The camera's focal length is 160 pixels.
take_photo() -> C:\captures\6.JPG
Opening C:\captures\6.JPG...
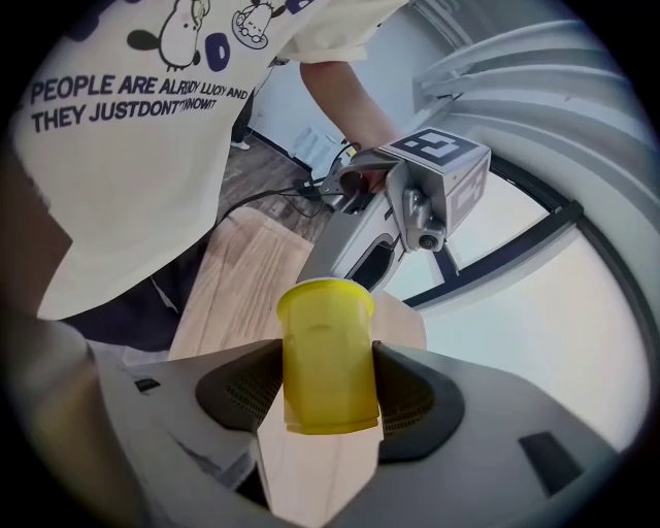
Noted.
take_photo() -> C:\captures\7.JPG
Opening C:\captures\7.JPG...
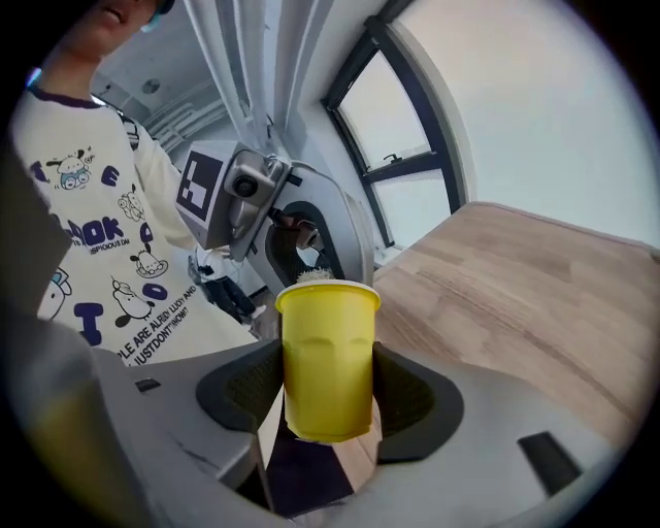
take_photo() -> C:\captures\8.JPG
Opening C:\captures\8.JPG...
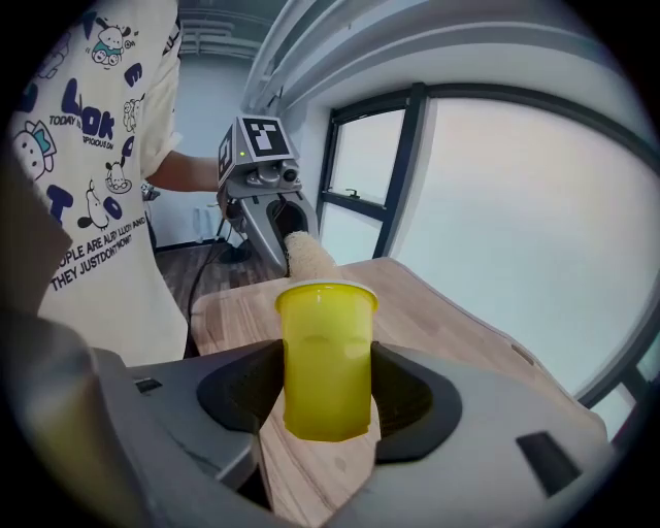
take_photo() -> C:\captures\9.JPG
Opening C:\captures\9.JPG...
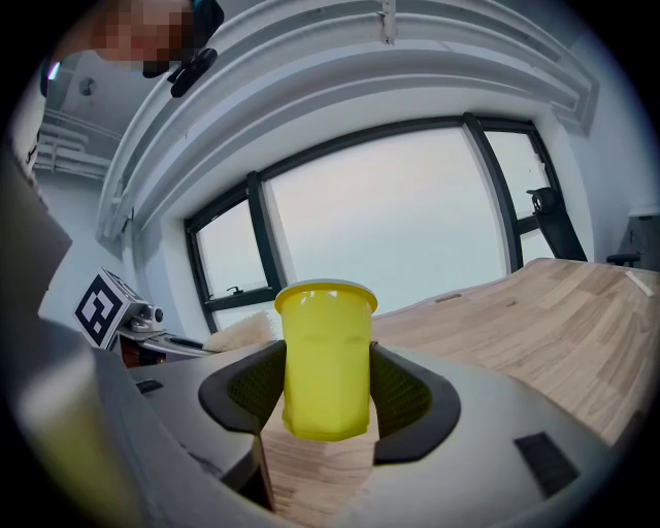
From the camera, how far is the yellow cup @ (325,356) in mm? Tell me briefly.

The yellow cup @ (325,356) sits 77 millimetres from the camera.

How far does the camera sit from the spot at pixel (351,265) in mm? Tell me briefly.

The spot at pixel (351,265) sits 952 millimetres from the camera.

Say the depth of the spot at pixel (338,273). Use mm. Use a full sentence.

The scene depth at the spot at pixel (338,273) is 972 millimetres.

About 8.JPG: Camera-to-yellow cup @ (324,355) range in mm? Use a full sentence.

The yellow cup @ (324,355) has a depth from the camera of 69 millimetres.

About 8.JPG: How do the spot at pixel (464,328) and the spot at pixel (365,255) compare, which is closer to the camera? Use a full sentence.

The spot at pixel (464,328) and the spot at pixel (365,255) differ in depth, and the closer of them is the spot at pixel (464,328).

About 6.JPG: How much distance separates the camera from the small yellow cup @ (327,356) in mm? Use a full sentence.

Seen from the camera, the small yellow cup @ (327,356) lies at a depth of 67 millimetres.

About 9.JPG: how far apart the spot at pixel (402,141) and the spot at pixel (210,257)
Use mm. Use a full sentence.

The distance separating the spot at pixel (402,141) and the spot at pixel (210,257) is roughly 1735 millimetres.

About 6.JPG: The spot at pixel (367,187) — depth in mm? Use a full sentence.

Measured from the camera, the spot at pixel (367,187) is 138 millimetres away.

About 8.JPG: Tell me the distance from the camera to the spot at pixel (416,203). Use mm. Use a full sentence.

The z-distance from the camera to the spot at pixel (416,203) is 838 millimetres.

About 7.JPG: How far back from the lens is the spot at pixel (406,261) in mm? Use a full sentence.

Relative to the camera, the spot at pixel (406,261) sits at a depth of 378 millimetres.

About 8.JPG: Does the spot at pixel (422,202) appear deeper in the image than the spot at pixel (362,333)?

yes

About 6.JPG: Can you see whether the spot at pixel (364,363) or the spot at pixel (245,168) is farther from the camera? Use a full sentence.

Comparing the spot at pixel (364,363) with the spot at pixel (245,168), the object at greater depth is the spot at pixel (245,168).

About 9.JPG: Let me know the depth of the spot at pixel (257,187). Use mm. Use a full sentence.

The spot at pixel (257,187) is at a depth of 934 millimetres.

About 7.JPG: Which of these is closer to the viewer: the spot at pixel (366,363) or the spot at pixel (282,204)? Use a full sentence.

Between the spot at pixel (366,363) and the spot at pixel (282,204), the lens is nearest to the spot at pixel (366,363).

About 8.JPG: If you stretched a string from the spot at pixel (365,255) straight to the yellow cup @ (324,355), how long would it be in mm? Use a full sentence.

The distance of the spot at pixel (365,255) from the yellow cup @ (324,355) is about 1170 millimetres.

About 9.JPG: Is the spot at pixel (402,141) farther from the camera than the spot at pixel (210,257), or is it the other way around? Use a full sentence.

Of the spot at pixel (402,141) and the spot at pixel (210,257), the more distant from the viewpoint is the spot at pixel (210,257).

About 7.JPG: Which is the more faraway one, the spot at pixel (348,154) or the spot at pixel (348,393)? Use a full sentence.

From the camera's viewpoint, the farther of the spot at pixel (348,154) and the spot at pixel (348,393) is the spot at pixel (348,154).

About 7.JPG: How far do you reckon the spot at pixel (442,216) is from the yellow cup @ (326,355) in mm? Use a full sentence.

The estimated distance from the yellow cup @ (326,355) to the spot at pixel (442,216) is 1140 millimetres.

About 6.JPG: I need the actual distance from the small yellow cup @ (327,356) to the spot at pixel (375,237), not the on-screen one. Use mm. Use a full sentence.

The distance separating the small yellow cup @ (327,356) and the spot at pixel (375,237) is roughly 87 millimetres.

